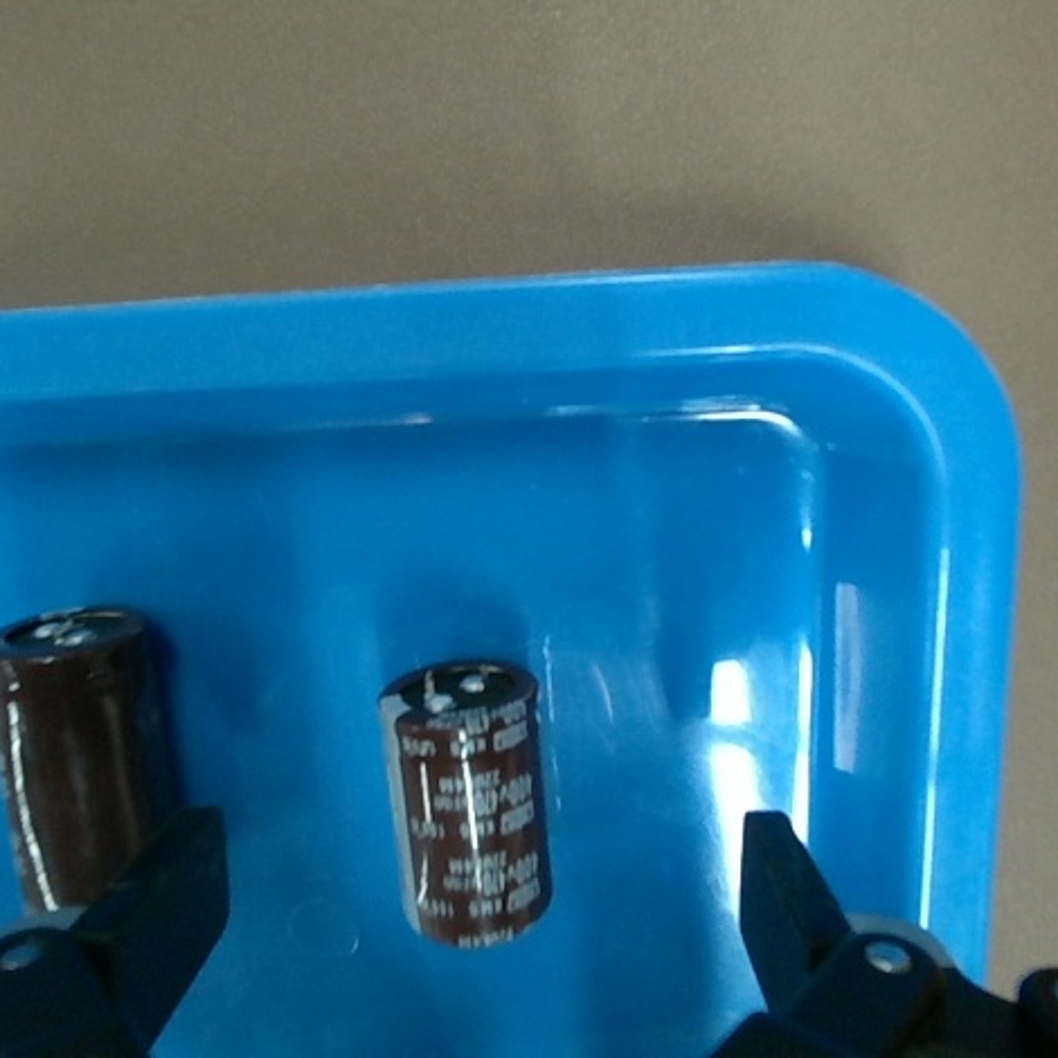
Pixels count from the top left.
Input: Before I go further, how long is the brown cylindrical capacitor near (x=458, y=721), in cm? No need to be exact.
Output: 5 centimeters.
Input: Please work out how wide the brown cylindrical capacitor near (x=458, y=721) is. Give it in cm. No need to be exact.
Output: Best guess: 3 centimeters.
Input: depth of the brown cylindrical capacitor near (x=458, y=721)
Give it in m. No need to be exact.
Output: 0.15 meters or so.
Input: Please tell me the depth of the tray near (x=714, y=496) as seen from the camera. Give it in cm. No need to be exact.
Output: The depth is 17 centimeters.
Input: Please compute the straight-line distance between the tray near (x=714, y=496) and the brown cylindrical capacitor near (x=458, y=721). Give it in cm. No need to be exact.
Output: 6 centimeters or so.
